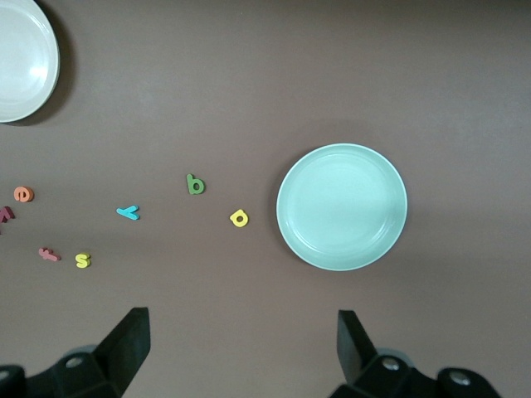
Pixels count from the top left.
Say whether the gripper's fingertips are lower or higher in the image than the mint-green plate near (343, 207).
lower

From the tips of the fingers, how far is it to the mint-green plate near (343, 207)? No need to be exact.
37 centimeters

